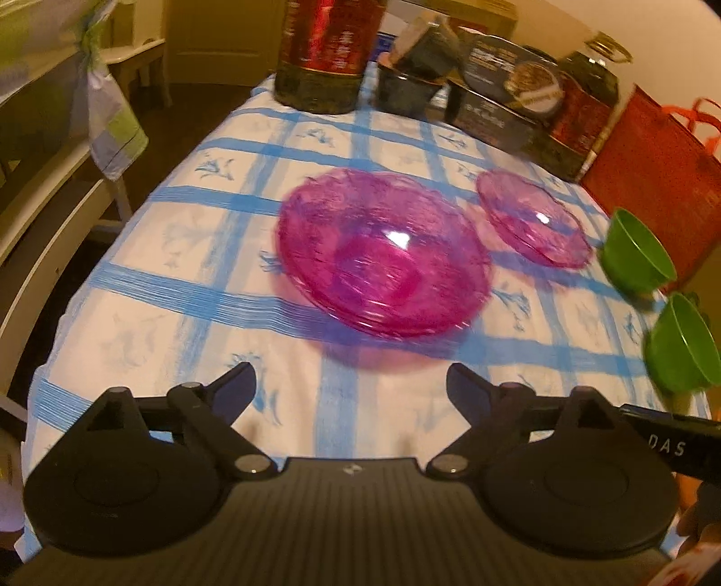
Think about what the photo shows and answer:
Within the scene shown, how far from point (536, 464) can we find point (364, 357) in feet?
0.634

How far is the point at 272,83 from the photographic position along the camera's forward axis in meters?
0.567

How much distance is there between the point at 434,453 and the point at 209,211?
28.9cm

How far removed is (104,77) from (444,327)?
793 mm

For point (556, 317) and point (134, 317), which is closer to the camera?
point (134, 317)

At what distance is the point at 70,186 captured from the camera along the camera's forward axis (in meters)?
0.570

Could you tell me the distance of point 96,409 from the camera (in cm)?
7.0

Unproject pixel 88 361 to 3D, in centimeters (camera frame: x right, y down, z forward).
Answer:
(-18.8, 5.4, 18.1)

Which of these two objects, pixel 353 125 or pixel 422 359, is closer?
pixel 422 359

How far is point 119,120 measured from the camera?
55.2 cm

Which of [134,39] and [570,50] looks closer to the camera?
[134,39]

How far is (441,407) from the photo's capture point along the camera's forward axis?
230 millimetres

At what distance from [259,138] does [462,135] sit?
14.96 inches

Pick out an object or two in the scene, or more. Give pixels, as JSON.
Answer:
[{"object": "white shelf", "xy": [41, 180]}]

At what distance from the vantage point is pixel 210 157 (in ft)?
1.186

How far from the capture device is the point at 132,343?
0.202m

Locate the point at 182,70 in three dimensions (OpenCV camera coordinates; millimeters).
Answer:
(-1026, -1301, 1543)

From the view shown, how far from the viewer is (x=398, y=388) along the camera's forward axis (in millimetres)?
234
